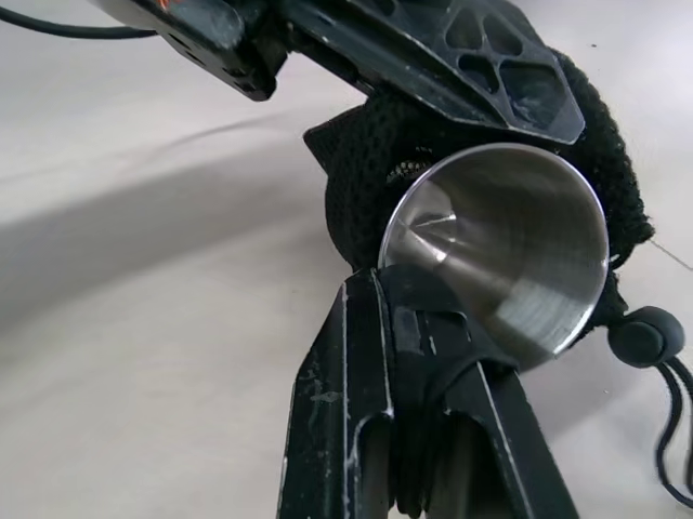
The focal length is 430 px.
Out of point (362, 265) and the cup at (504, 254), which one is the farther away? The cup at (504, 254) lies farther out.
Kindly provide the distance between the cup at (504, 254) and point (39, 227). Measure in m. I get 0.196 m.
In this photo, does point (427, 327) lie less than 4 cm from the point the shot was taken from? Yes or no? no
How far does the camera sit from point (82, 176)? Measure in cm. About 21.5 cm.
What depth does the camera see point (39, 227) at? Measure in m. Its depth is about 0.191 m.
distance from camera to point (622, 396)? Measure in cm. Around 13.4 cm.
